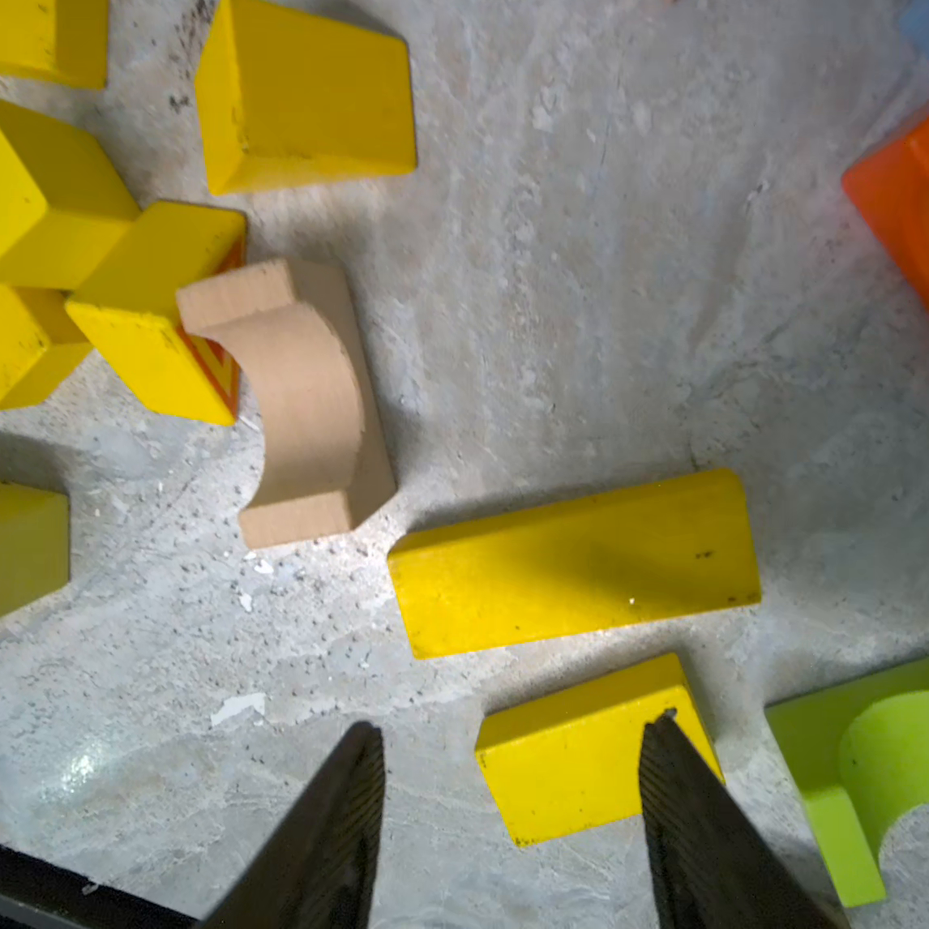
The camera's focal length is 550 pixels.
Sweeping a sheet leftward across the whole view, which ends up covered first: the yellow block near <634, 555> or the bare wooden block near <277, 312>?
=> The yellow block.
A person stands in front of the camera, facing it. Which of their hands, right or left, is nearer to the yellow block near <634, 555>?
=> Left.
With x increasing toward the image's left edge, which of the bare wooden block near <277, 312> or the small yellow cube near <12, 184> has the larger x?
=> The small yellow cube.
